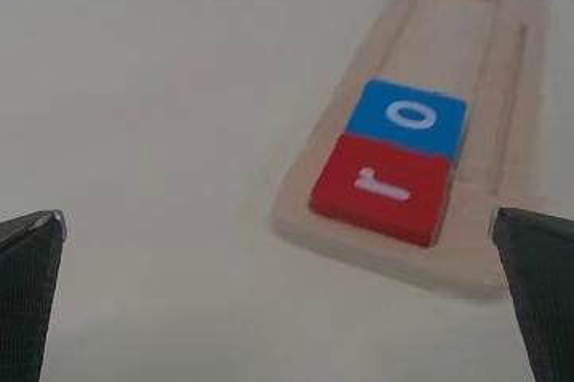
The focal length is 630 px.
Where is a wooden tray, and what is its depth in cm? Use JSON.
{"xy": [461, 39], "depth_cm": 25.3}
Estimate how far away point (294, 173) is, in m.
0.188
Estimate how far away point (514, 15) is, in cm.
27.2
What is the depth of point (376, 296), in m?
0.157
